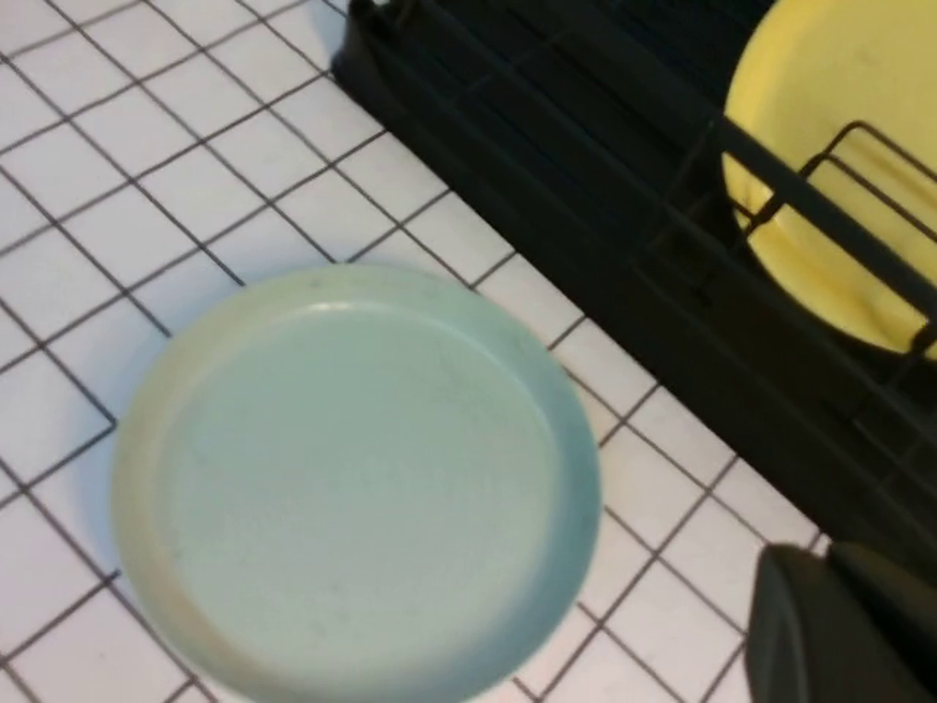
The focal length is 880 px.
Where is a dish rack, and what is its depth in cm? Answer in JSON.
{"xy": [580, 198], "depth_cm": 44.9}
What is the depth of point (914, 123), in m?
0.394
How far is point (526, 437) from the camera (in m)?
0.391
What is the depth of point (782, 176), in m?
0.340
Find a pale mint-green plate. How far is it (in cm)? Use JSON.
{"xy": [356, 472], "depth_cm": 36.7}
